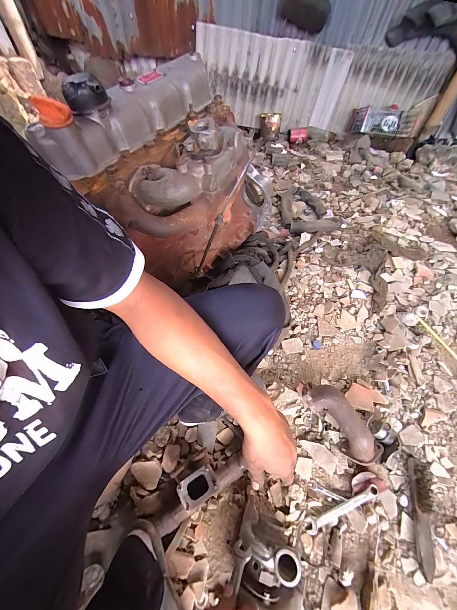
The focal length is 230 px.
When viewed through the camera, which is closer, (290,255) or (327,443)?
(327,443)

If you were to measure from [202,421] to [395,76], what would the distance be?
7.938 ft

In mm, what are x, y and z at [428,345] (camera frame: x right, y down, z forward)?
(723, 146, 846)

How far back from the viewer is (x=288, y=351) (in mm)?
858

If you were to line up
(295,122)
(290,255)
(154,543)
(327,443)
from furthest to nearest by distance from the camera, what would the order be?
(295,122) → (290,255) → (327,443) → (154,543)

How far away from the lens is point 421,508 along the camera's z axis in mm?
571

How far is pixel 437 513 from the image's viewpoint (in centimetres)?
58.6

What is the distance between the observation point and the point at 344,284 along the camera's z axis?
3.418 feet

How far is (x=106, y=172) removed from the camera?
1.558ft

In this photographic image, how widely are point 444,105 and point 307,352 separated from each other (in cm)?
205.3

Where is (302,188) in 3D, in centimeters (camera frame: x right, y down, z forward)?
(45.6, -71.9, 144.2)

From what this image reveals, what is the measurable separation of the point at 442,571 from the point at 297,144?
2224mm

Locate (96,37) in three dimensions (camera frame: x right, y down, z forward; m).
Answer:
(-0.751, -1.526, 1.333)

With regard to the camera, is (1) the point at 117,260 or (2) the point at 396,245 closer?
(1) the point at 117,260

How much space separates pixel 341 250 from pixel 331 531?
3.452ft

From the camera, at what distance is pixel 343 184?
4.977 ft

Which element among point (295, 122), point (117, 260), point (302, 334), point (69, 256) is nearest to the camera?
point (69, 256)

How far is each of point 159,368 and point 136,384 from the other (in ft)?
0.131

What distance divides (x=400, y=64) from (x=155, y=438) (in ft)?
7.947

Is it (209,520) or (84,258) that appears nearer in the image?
(84,258)

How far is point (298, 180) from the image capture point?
1.577 metres

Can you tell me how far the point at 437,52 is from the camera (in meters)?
1.364

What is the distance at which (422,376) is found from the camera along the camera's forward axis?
30.58 inches
